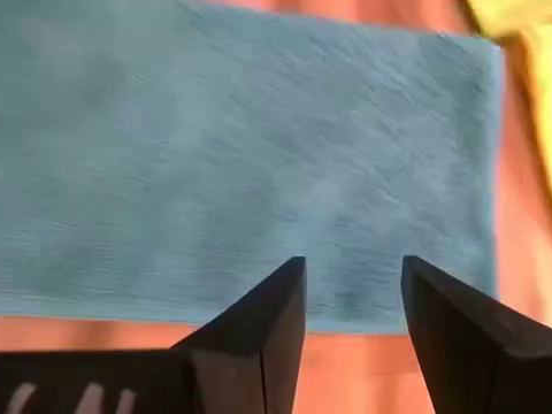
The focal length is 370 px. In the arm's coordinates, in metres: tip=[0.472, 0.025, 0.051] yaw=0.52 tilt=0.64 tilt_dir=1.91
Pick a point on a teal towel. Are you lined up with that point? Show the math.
Teal towel: at (194, 142)
Going straight down, the gripper lands at: (329, 284)
Gap right in the picture: about -0.060 m
Gap up in the picture: about 0.060 m
Picture right, in the arm's axes = (cos(yaw), sin(yaw)) = (cos(0.52), sin(0.52)) = (0.868, 0.497)
Picture up, in the arm's axes = (-sin(yaw), cos(yaw)) = (-0.497, 0.868)
Move = gap right * picture right + gap up * picture up = -0.060 * (0.868, 0.497) + 0.060 * (-0.497, 0.868) = (-0.082, 0.022) m
Target = tip + move = (0.472, 0.025) + (-0.082, 0.022) = (0.390, 0.047) m
Distance to move = sqrt((-0.082)^2 + 0.022^2) = 0.085 m
Lined up (within 0.02 m)? 0.085 >= 0.02, so no
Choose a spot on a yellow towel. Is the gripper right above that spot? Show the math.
Yellow towel: at (498, 22)
Going straight down, the gripper lands at: (329, 284)
Gap right in the picture: about 0.092 m
Gap up in the picture: about 0.141 m
Picture right, in the arm's axes = (cos(yaw), sin(yaw)) = (cos(0.52), sin(0.52)) = (0.868, 0.497)
Picture up, in the arm's axes = (-sin(yaw), cos(yaw)) = (-0.497, 0.868)
Move = gap right * picture right + gap up * picture up = 0.092 * (0.868, 0.497) + 0.141 * (-0.497, 0.868) = (0.010, 0.168) m
Target = tip + move = (0.472, 0.025) + (0.010, 0.168) = (0.482, 0.193) m
Distance to move = sqrt(0.010^2 + 0.168^2) = 0.168 m
Lined up (within 0.02 m)? 0.168 >= 0.02, so no
